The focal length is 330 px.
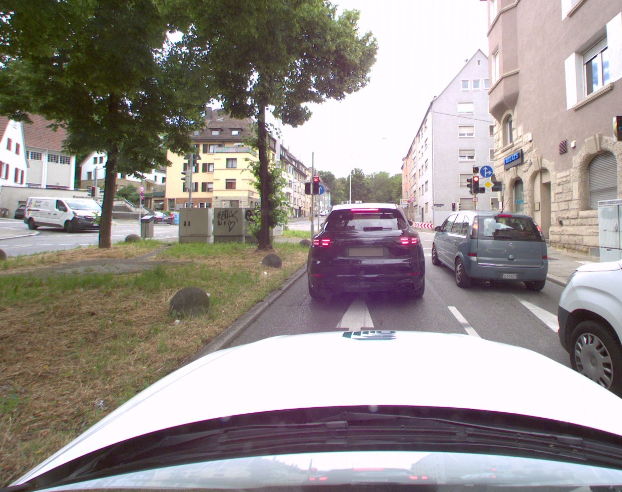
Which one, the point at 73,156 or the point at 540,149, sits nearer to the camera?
the point at 73,156

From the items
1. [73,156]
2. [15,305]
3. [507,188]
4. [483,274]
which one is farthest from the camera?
[507,188]

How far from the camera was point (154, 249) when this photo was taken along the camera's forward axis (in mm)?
11996

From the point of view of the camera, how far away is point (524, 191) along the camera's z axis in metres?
12.9

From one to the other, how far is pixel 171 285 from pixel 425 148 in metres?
40.5

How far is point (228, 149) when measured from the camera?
160ft

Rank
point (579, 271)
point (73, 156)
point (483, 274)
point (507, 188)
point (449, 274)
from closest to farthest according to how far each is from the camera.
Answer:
point (579, 271), point (483, 274), point (449, 274), point (73, 156), point (507, 188)

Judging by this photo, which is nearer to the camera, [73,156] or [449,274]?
[449,274]

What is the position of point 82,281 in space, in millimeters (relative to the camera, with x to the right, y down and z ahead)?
(-3529, 501, 5936)

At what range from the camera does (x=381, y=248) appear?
15.8ft

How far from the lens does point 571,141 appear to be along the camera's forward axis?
9414mm

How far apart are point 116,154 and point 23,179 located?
43.2 meters

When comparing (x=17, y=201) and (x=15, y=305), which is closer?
(x=15, y=305)

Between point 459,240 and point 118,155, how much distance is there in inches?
397

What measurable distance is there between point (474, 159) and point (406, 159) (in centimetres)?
2922

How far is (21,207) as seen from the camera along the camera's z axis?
130 feet

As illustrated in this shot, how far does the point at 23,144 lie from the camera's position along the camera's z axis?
42.5 meters

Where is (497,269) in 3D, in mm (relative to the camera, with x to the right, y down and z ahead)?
(3526, 455, 5751)

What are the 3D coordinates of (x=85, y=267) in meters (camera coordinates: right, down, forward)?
(-5.05, 0.41, 8.55)

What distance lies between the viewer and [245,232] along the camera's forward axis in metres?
13.2

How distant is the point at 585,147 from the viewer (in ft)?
28.6

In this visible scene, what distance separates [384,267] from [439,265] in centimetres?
461

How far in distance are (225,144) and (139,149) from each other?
45.4 m
